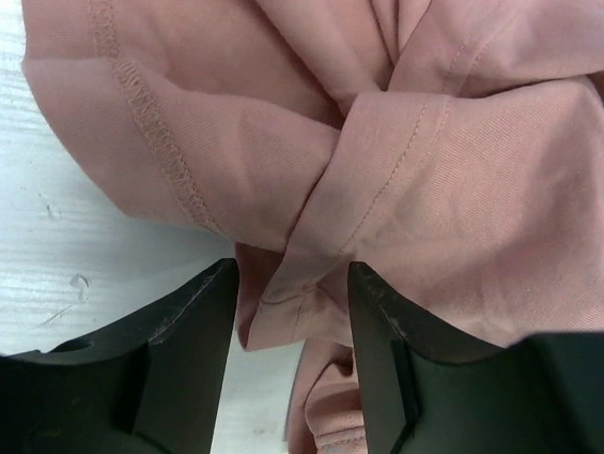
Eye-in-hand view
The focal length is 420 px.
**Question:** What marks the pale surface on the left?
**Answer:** It has faint grain-like streaks and a few small scuffs or dark spots.

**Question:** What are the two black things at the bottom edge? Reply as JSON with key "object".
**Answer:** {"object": "gripper fingers"}

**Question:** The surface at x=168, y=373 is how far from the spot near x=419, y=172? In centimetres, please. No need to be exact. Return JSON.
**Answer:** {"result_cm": 9}

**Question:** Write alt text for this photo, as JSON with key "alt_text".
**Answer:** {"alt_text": "Two black gripper fingers near a crumpled dusty-pink fabric item on a pale surface."}

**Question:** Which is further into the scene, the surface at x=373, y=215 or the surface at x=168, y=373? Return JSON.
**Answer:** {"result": "surface at x=373, y=215"}

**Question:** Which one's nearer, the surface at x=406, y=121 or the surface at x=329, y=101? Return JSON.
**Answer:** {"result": "surface at x=406, y=121"}

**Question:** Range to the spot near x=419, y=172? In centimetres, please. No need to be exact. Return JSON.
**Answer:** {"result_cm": 12}

